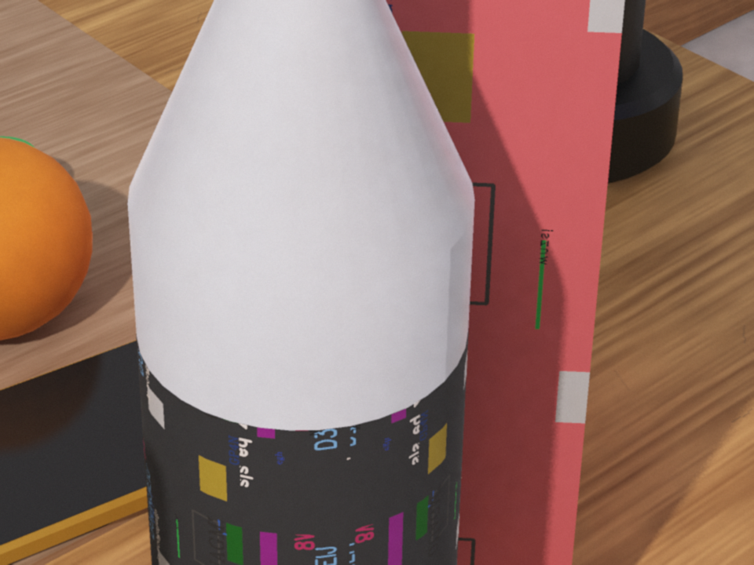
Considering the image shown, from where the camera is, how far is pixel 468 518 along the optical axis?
0.56 m

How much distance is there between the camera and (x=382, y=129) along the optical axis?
0.43m

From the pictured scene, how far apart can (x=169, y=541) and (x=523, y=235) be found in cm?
11.3

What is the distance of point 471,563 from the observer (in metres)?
0.57

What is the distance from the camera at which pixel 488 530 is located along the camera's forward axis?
1.858 ft

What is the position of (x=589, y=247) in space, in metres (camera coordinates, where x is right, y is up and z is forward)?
(0.052, 0.009, 0.510)

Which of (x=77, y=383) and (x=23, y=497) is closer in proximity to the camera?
(x=23, y=497)

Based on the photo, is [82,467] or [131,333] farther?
[131,333]

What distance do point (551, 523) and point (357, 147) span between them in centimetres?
17.5

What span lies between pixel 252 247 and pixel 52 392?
0.879ft

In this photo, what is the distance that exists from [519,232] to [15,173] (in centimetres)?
23.4

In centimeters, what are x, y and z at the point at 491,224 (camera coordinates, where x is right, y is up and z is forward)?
(2.8, 1.4, 50.8)

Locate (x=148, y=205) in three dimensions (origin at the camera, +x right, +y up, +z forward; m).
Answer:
(-0.048, 0.016, 0.442)

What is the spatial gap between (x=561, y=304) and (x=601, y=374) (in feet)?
0.63

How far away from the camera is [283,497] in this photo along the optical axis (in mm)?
459

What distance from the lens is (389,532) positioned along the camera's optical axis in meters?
0.47

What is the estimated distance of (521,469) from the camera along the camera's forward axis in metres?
0.55

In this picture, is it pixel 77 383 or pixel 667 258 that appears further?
pixel 667 258

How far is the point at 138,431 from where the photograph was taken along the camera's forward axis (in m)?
0.66

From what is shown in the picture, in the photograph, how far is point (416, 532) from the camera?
480 mm

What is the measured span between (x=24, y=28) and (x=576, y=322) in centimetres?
43.6

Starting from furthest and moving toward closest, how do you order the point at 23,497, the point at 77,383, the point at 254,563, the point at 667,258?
the point at 667,258 → the point at 77,383 → the point at 23,497 → the point at 254,563

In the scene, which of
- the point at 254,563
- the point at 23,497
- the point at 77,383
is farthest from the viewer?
the point at 77,383
